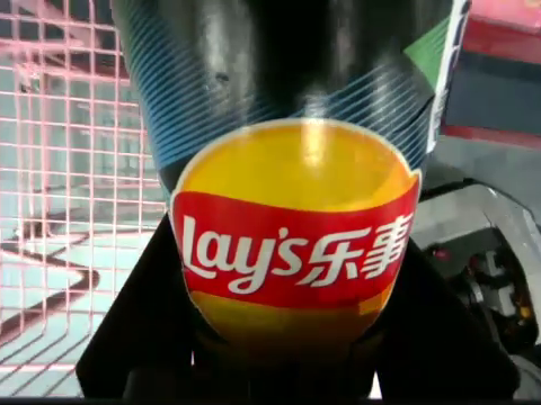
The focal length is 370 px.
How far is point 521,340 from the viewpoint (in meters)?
0.882

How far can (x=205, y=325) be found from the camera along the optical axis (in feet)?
0.208

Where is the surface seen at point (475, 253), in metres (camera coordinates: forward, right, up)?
(0.822, 0.445, -0.112)

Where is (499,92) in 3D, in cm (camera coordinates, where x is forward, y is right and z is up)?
(86.0, 51.9, 24.9)

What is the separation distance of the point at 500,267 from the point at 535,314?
0.125 metres

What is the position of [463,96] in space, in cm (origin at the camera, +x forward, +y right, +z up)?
(85.4, 43.6, 24.1)

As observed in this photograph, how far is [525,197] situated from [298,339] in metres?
1.025

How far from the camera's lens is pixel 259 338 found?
61 mm

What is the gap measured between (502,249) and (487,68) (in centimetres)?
40.6

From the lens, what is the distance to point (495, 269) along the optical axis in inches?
34.23

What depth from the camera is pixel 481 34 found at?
431 millimetres

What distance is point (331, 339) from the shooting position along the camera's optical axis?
6.2 cm

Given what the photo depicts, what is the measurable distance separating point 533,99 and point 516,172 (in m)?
0.169

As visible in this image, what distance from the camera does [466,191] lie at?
0.779 m

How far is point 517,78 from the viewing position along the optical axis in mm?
857

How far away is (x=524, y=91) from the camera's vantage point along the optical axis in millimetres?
864
